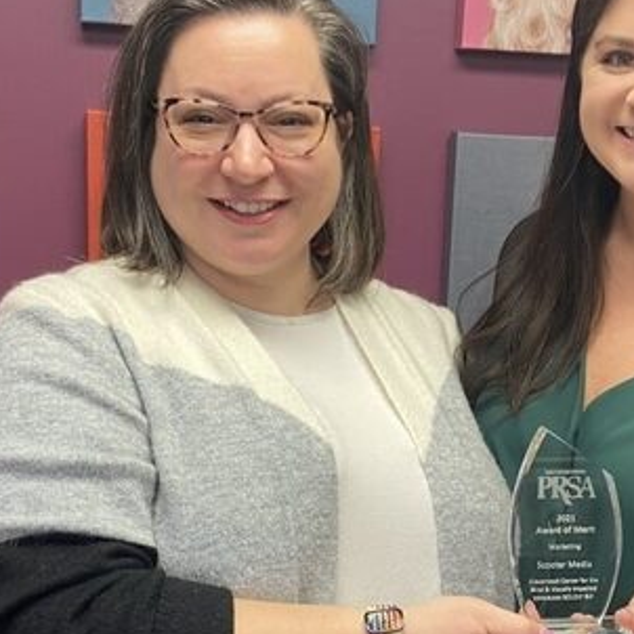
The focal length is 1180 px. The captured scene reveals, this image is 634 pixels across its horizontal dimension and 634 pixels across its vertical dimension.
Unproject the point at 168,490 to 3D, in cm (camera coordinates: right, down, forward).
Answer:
(-13, 15, 104)

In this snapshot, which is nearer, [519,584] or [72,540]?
[72,540]

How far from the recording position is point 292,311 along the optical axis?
1.25m

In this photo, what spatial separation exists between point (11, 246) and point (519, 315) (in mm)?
841

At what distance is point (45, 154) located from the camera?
70.7 inches

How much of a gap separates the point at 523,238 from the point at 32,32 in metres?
0.80

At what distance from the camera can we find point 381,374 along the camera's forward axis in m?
1.23

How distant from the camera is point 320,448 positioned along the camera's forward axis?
3.58 ft

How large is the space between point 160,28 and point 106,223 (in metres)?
0.20

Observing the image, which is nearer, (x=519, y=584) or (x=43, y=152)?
(x=519, y=584)

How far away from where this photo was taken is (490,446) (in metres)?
1.29

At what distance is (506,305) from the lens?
138cm

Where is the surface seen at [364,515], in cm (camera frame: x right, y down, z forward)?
(5, 19, 112)

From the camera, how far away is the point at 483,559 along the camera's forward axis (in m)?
1.17

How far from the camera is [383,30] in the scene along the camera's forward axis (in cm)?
182

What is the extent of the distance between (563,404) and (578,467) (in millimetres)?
133

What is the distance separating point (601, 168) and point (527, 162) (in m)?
0.46

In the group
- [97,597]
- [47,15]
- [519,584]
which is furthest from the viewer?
[47,15]

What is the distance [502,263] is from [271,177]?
43 cm

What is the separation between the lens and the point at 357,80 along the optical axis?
4.00 ft

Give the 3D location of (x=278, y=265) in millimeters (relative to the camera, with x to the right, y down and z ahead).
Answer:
(-38, -50, 1178)

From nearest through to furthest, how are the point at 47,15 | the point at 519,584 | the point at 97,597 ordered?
the point at 97,597 → the point at 519,584 → the point at 47,15

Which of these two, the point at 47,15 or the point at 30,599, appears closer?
the point at 30,599
